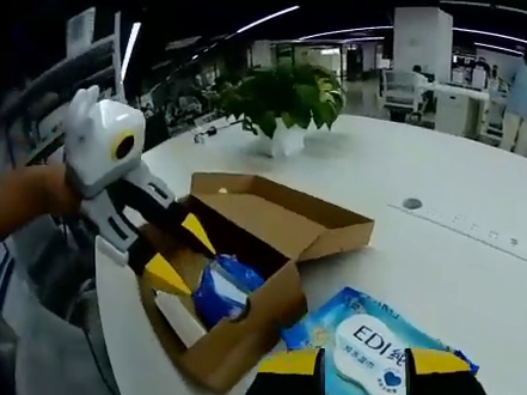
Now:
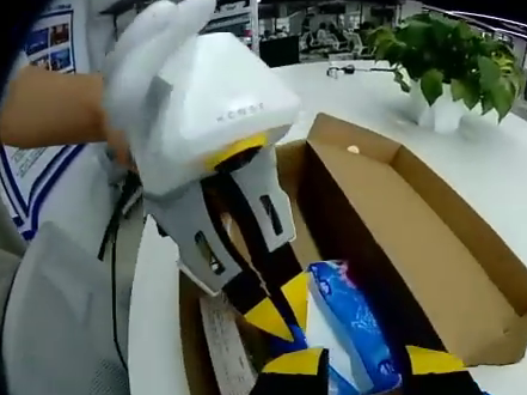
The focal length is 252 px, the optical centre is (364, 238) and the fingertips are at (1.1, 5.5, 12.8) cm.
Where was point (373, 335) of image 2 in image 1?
[257, 280]
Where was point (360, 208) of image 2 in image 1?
[230, 217]
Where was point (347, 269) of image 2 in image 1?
[235, 256]
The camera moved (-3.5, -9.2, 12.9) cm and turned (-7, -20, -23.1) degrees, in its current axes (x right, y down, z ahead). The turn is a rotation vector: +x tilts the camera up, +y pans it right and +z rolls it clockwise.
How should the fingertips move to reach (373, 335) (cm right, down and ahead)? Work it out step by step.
In image 1: (257, 280)
Lens distortion: small
Corrected for the turn = (257, 280) rotated by (7, 20, 23.1) degrees = (348, 223)
Disparity in y = 223 - 335 = -112 px
Pixels from centre = 223 - 238 = -15 px
Depth = (focal length * move down - pixels from centre * move ahead) / disparity = (252 * (-9.2) - (-15) * 12.9) / (-112) = (-2318.4 - (-193.5)) / (-112) = -2124.9 / (-112) = 19.0 cm
Right of the camera ~ 0.7 cm
Down from the camera ~ 7.7 cm
Offset = (right, down, depth) - fingertips = (0.7, 7.7, 19.0) - (1.1, 5.5, 12.8) = (-0.4, 2.2, 6.2) cm
Would the fingertips close on that exact spot? no
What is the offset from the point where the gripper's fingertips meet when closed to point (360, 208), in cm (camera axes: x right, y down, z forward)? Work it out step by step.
In image 1: (230, 217)
Lens distortion: too large to triangulate
Estimated depth ~ 21.3 cm
Right of the camera = (x - centre x) * depth / focal length = (360 - 364) * 21.3 / 252 = -0.3 cm
Down from the camera = (y - centre y) * depth / focal length = (208 - 238) * 21.3 / 252 = -2.5 cm
Offset = (right, down, depth) - fingertips = (-0.3, -2.5, 21.3) - (1.1, 5.5, 12.8) = (-1.4, -8.0, 8.5) cm
Would the fingertips close on that exact spot? no
